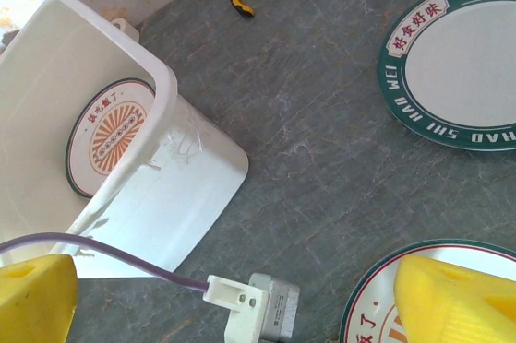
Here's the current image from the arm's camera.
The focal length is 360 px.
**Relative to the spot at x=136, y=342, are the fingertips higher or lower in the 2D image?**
In the 2D image, the fingertips appear higher than the spot at x=136, y=342.

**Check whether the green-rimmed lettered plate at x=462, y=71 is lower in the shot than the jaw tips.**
No.

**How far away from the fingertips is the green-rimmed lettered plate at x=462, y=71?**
My estimate: 34 centimetres.

